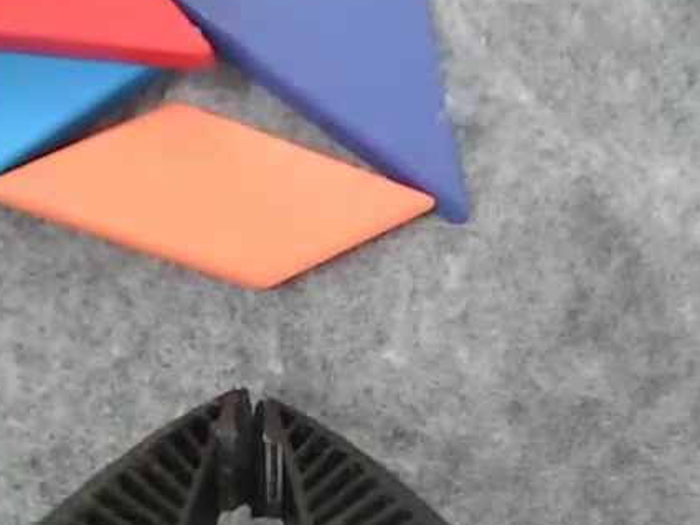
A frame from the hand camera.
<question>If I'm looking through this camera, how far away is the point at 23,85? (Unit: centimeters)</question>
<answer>12.1 cm</answer>
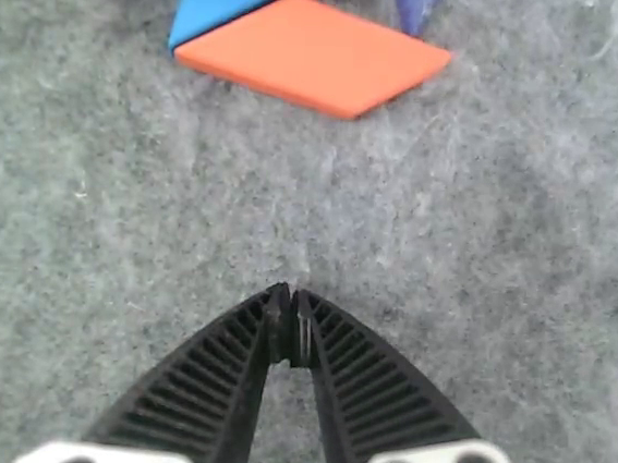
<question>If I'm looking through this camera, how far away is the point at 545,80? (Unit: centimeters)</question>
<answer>15.2 cm</answer>
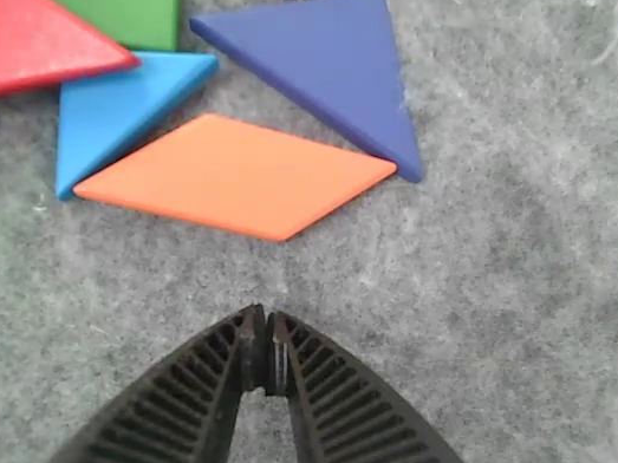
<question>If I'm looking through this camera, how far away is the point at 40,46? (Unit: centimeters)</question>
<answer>11.6 cm</answer>
